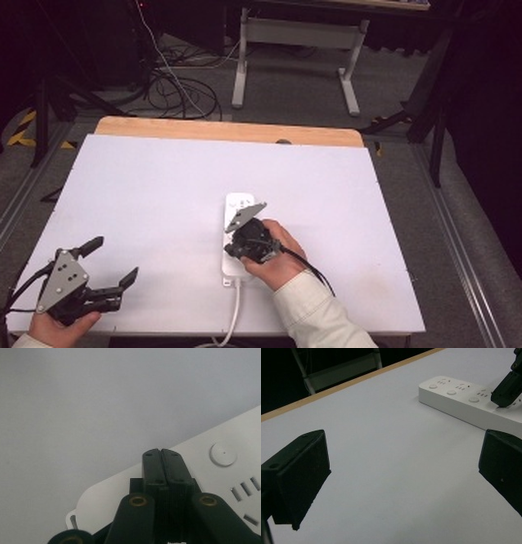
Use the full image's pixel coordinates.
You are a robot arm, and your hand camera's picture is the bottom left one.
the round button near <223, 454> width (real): 14 mm
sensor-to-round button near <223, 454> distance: 115 mm
